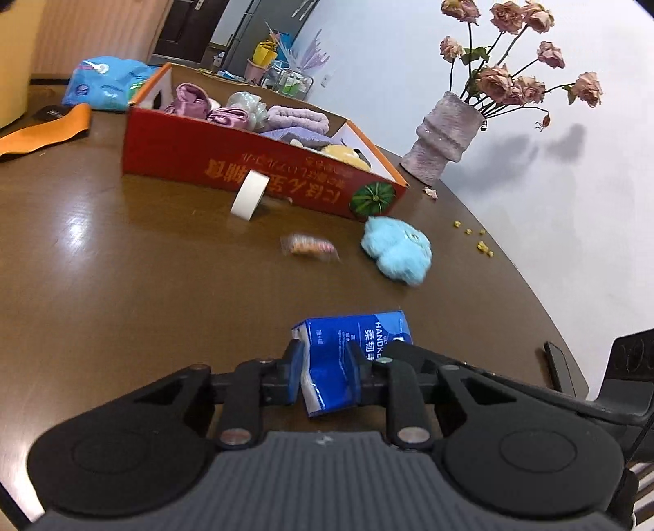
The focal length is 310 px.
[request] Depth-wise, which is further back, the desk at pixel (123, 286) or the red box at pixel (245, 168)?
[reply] red box
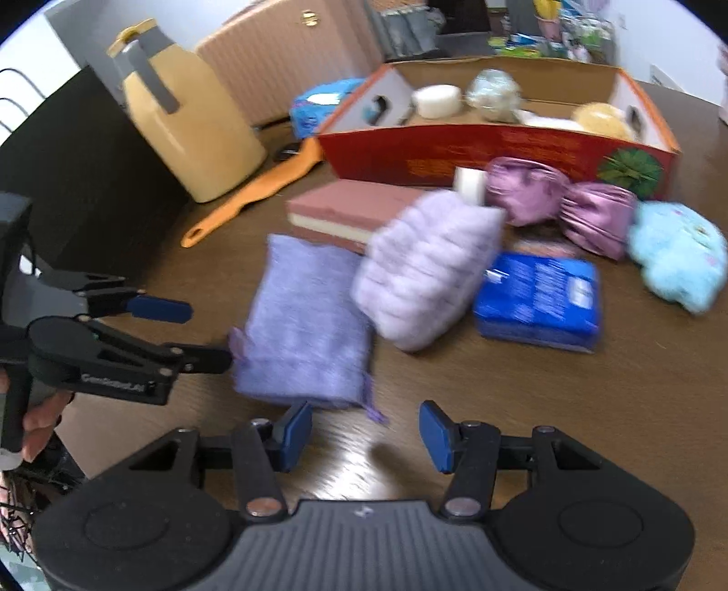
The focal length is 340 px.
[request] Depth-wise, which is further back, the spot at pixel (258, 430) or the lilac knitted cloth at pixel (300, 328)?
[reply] lilac knitted cloth at pixel (300, 328)
